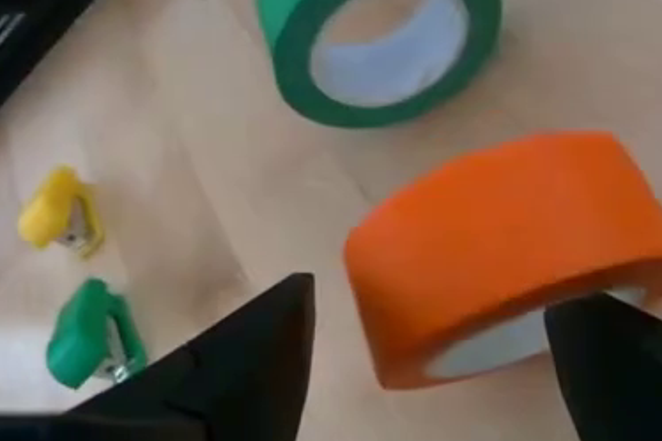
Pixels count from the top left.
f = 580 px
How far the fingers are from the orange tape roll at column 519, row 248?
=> From the end effector fingertips to the orange tape roll at column 519, row 248 it is 0.029 meters.
